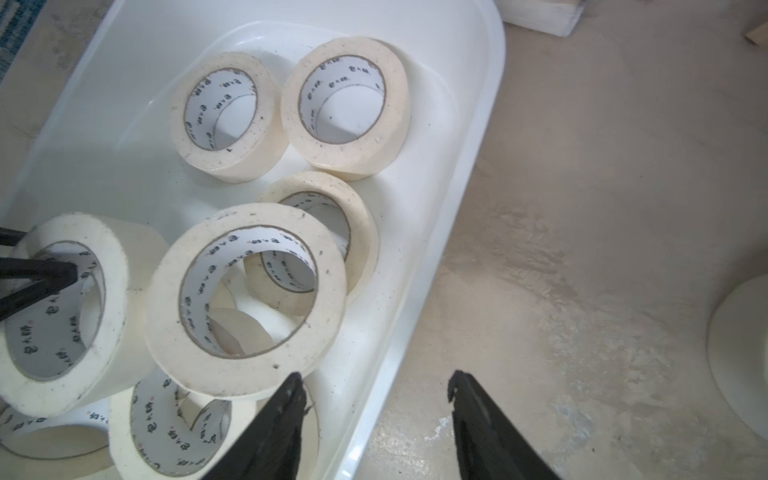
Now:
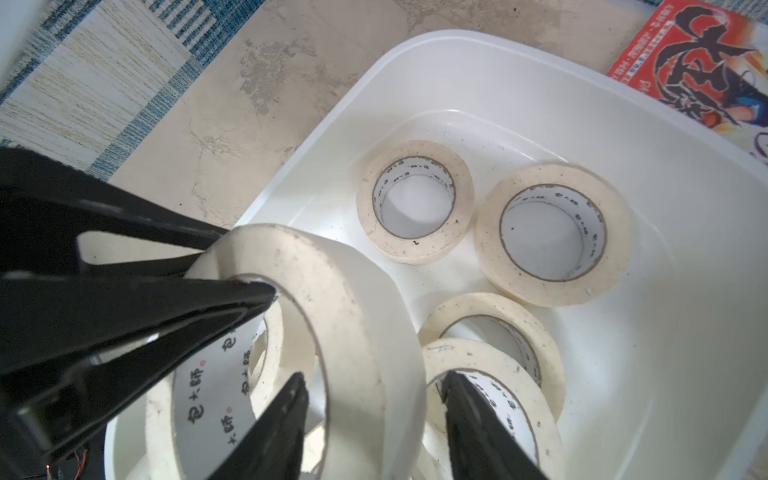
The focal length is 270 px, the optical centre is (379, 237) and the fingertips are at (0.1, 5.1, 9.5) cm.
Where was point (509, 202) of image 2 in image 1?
[304, 84]
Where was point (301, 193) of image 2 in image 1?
[103, 135]
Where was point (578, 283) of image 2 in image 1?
[368, 136]
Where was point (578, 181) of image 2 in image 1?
[357, 46]
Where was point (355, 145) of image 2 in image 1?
[157, 76]
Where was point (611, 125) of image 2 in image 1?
out of view
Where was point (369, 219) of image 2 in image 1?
[183, 144]
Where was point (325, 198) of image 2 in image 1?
[139, 138]
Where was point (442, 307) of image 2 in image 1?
[260, 199]
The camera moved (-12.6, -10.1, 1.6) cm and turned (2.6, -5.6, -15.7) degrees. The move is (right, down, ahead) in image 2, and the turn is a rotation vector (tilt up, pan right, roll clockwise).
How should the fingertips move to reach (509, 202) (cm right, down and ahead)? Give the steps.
Same point in image 1: (304, 84)
Lens distortion: small
Corrected for the turn = (304, 84) rotated by (-2.6, 5.6, 15.7) degrees = (373, 91)
Disparity in x = 373 - 509 = -136 px
Pixels from centre = 373 - 379 = -6 px
Depth = (focal length * move right - pixels from centre * move ahead) / disparity = (270 * (-12.6) - (-6) * 1.6) / (-136) = (-3402 - (-9.6)) / (-136) = -3392.4 / (-136) = 24.9 cm
Right of the camera ≈ 12.0 cm
Down from the camera ≈ -3.0 cm
From the fingertips = (right, down, depth) - fingertips = (12.0, -3.0, 24.9) - (0.1, 5.1, 9.5) = (11.9, -8.1, 15.4) cm
Would the fingertips close on that exact spot? no
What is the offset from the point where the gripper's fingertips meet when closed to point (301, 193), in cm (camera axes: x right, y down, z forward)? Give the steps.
Same point in image 1: (103, 135)
Lens distortion: small
Corrected for the turn = (103, 135) rotated by (-2.6, 5.6, 15.7) degrees = (188, 96)
Disparity in x = 188 - 301 = -113 px
Pixels from centre = 188 - 379 = -191 px
Depth = (focal length * move right - pixels from centre * move ahead) / disparity = (270 * (-12.6) - (-191) * 1.6) / (-113) = (-3402 - (-305.6)) / (-113) = -3096.4 / (-113) = 27.4 cm
Right of the camera ≈ -7.9 cm
Down from the camera ≈ -4.2 cm
From the fingertips = (right, down, depth) - fingertips = (-7.9, -4.2, 27.4) - (0.1, 5.1, 9.5) = (-8.0, -9.3, 17.9) cm
Would the fingertips close on that exact spot? no
